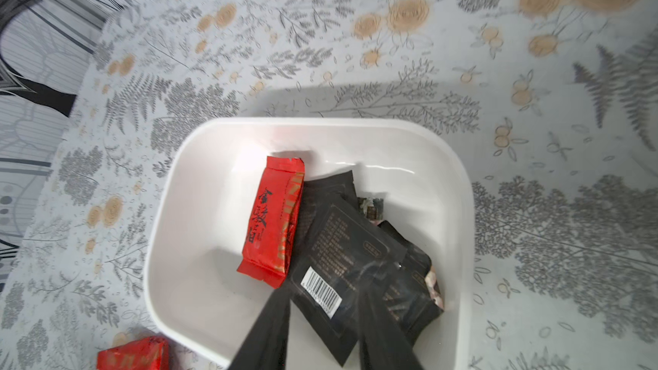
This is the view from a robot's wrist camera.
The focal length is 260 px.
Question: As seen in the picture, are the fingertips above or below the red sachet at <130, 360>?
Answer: above

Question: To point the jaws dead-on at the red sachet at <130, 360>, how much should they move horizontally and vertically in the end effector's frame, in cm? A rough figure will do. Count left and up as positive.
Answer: [19, -20]

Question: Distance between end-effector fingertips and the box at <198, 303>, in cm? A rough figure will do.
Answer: 19

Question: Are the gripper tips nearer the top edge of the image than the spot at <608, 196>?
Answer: no

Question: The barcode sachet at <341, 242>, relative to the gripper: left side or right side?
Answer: right

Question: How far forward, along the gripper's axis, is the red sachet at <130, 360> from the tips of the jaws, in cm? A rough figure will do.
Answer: 8

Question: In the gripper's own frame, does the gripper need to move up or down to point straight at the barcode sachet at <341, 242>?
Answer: down

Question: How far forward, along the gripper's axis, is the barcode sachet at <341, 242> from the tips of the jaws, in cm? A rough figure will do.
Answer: 9

